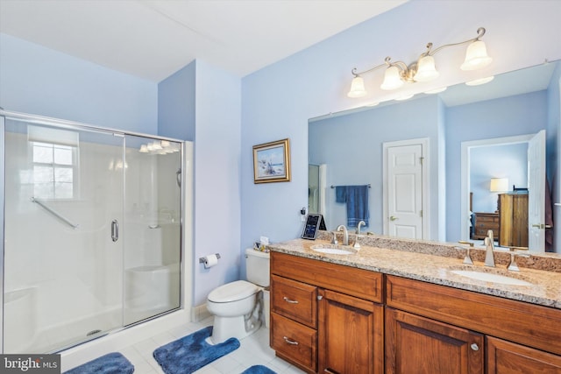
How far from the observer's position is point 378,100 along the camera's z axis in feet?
6.39

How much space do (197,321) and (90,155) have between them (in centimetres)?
187

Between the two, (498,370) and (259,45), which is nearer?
(498,370)

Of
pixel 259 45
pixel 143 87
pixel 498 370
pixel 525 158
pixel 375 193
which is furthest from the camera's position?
pixel 143 87

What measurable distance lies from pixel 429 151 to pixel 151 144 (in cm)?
240

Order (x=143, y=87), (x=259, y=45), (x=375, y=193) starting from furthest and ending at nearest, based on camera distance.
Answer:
(x=143, y=87) → (x=259, y=45) → (x=375, y=193)

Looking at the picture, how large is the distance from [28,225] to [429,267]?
298 centimetres

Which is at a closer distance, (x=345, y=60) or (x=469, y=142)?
(x=469, y=142)

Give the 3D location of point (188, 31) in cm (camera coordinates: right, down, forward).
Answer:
(-75, -128, 216)

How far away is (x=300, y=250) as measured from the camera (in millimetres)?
1759

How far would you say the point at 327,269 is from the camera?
159 centimetres

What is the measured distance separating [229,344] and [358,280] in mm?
1296

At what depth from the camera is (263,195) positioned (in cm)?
272

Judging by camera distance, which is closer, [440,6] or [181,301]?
[440,6]

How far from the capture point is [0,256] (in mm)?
1664

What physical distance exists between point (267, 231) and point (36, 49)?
2.68m

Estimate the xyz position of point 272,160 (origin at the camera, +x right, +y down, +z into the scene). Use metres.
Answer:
(-0.08, -0.26, 2.62)

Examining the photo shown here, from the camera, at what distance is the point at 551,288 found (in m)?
1.06

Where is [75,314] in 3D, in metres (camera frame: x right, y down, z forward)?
(-1.82, 1.13, 2.33)

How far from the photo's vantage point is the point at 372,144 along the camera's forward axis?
6.63 ft

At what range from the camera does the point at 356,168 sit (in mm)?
2104

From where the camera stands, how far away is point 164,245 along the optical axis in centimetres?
271

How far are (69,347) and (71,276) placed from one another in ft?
2.46
